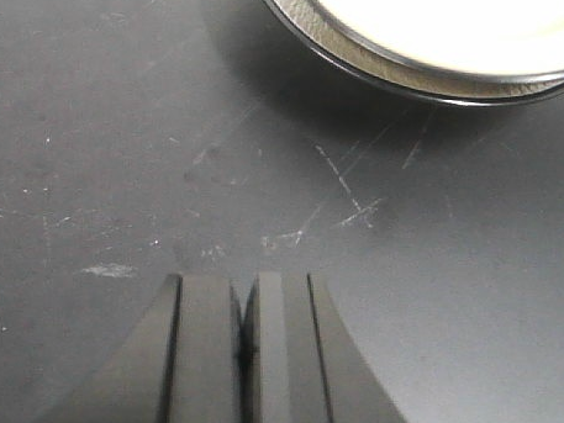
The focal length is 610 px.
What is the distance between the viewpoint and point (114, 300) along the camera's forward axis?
29.1cm

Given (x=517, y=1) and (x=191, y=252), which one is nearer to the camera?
(x=191, y=252)

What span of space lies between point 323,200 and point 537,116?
154mm

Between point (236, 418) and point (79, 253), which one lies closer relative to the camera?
point (236, 418)

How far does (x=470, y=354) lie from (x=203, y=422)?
25.6 centimetres

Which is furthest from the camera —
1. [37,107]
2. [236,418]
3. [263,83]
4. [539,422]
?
[263,83]

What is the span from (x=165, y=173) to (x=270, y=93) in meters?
0.086

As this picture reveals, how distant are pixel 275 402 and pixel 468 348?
0.249 metres

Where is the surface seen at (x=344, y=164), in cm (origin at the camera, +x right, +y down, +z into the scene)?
(3.6, -2.7, 35.0)

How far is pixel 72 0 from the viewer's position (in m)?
0.381

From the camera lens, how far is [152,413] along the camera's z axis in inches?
2.91

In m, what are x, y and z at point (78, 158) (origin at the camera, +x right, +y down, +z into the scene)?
(-0.111, -0.029, 0.325)

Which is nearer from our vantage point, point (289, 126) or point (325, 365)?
point (325, 365)

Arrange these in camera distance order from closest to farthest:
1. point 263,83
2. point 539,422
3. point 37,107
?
point 539,422, point 37,107, point 263,83

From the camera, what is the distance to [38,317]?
0.926 ft

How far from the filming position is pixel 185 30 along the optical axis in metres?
0.383

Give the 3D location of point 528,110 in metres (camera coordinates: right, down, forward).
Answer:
(0.154, -0.064, 0.390)

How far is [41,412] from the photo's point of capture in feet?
0.829

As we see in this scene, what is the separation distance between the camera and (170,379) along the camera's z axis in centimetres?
8.3

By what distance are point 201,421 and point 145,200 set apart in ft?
0.826

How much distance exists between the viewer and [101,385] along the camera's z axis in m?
0.079

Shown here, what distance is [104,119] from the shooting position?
0.340 metres

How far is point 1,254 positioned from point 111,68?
0.427ft
